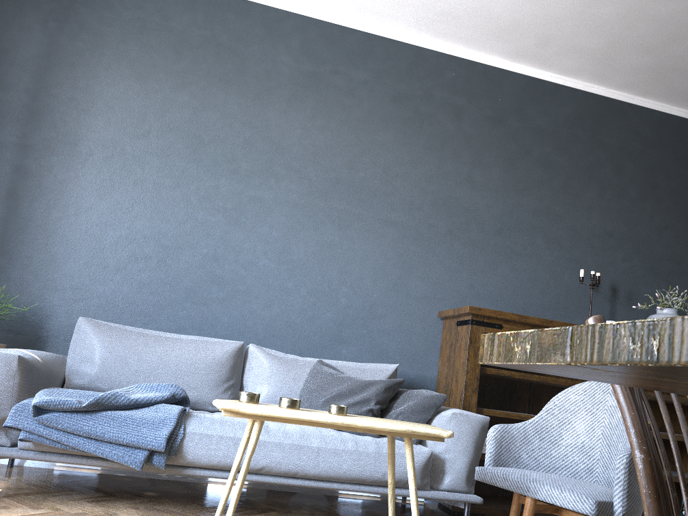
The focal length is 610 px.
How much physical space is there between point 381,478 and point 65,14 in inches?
124

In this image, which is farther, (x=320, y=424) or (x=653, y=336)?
(x=320, y=424)

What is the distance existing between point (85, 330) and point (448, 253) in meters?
2.21

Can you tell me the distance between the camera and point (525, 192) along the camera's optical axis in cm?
416

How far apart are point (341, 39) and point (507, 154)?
1361 millimetres

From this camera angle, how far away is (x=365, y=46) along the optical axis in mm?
4045

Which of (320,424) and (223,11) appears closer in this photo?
(320,424)

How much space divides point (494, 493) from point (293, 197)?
221cm

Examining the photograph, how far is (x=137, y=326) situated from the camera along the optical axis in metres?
3.42

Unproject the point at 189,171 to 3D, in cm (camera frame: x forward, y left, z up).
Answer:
(363, 92, 52)

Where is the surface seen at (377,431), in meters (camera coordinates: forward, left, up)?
(1.94, -0.11, -0.56)

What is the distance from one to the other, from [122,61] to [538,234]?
288cm

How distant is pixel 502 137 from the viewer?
418 centimetres

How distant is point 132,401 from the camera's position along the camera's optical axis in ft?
8.45

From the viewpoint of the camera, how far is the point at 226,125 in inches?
147

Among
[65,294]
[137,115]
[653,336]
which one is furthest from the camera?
[137,115]

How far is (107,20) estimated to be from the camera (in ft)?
12.0

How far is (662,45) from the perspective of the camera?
385cm

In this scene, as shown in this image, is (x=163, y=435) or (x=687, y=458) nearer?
(x=163, y=435)

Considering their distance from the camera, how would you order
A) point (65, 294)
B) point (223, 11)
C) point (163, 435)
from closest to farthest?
point (163, 435)
point (65, 294)
point (223, 11)

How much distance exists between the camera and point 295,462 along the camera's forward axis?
257cm

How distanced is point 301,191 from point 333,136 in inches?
16.7

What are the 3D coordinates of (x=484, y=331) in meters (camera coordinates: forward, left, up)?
(3.46, -0.80, -0.42)
